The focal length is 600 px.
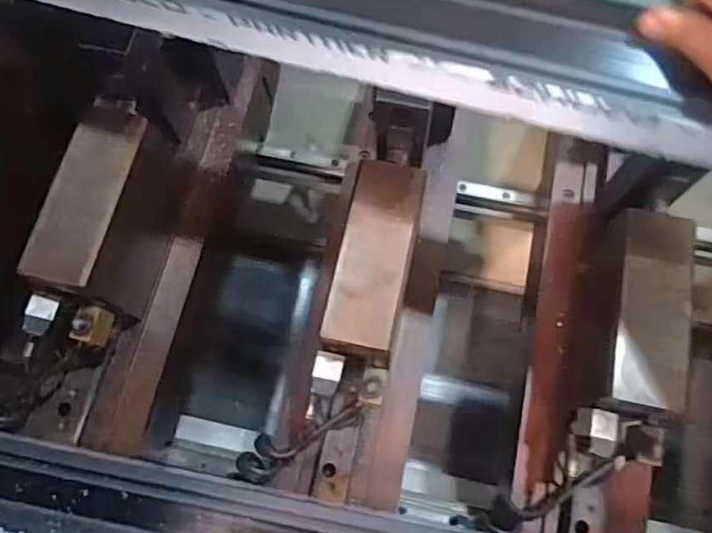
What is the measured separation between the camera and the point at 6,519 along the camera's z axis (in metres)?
0.556

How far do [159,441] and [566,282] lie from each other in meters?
0.516

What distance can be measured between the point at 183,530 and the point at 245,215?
0.625 m

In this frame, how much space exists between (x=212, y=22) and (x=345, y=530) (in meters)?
0.445

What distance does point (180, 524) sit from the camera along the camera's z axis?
21.73 inches

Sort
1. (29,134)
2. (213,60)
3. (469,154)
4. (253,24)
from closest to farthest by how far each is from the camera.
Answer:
1. (253,24)
2. (213,60)
3. (29,134)
4. (469,154)

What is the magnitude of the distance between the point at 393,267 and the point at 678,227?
0.261 metres

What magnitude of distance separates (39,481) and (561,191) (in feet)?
2.069

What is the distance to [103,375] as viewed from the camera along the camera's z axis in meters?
0.660

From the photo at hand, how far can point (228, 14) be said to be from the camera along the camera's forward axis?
1.411 feet

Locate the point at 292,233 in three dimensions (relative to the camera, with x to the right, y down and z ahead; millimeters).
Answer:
(-114, -61, 1113)

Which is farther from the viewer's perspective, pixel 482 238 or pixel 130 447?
pixel 482 238

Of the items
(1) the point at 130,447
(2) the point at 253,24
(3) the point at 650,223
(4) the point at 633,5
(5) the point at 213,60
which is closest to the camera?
(4) the point at 633,5

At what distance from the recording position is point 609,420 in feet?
1.750

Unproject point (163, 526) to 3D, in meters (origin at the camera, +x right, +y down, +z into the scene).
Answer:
(-0.173, 0.236, 0.549)

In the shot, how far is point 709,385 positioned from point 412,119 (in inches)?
42.82

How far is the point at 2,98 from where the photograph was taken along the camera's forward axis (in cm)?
78.3

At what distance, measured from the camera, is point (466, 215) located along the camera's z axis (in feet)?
2.808

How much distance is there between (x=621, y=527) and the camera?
2.006 feet

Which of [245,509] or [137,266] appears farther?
[137,266]

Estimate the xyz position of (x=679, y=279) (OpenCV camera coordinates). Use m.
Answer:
(0.289, 0.012, 0.520)

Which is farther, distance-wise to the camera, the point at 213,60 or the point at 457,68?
the point at 213,60

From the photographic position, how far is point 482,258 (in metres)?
1.007
